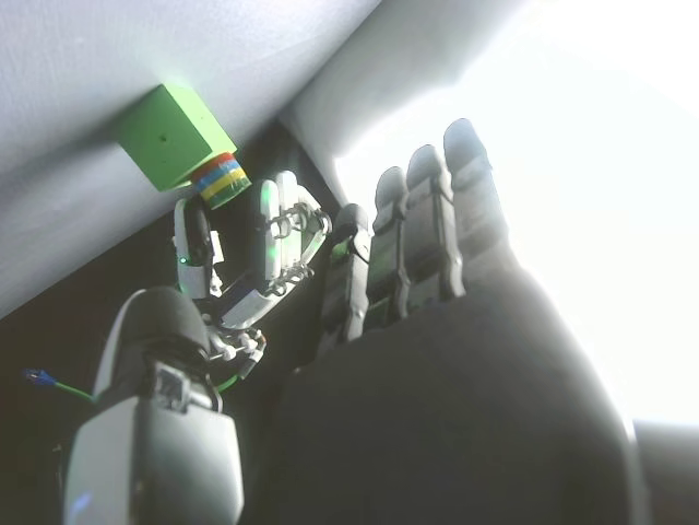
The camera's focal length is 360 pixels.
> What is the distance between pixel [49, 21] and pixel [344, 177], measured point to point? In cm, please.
52.1 cm
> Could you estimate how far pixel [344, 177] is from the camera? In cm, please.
67.5 cm
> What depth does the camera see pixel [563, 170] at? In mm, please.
495 mm
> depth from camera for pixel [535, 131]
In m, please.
0.487 m
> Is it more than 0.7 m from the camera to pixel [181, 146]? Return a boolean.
False
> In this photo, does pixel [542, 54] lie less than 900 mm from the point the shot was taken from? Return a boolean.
True
